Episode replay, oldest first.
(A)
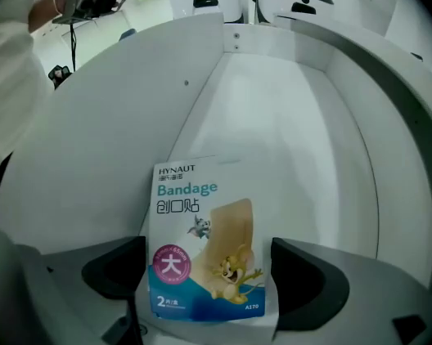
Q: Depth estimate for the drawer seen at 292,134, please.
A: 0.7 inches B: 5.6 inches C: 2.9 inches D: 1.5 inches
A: B
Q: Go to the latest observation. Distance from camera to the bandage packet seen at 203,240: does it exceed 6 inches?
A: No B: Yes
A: A
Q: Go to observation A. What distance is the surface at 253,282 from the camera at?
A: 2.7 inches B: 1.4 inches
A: A
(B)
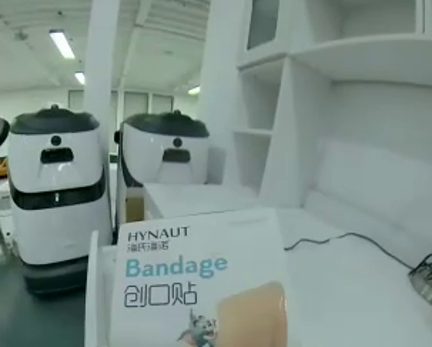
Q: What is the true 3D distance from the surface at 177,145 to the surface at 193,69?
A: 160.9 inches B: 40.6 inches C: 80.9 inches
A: A
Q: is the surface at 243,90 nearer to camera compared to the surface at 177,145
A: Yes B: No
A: A
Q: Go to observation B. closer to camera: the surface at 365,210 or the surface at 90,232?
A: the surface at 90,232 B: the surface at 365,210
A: B
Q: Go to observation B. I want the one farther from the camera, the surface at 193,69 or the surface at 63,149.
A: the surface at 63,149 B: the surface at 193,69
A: B
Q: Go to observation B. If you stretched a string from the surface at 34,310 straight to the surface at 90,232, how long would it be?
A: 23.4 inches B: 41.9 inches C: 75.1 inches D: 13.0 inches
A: A
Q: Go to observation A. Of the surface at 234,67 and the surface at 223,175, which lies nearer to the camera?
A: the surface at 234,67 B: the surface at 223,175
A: B
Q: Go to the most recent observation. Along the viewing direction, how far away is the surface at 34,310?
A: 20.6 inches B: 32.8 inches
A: B
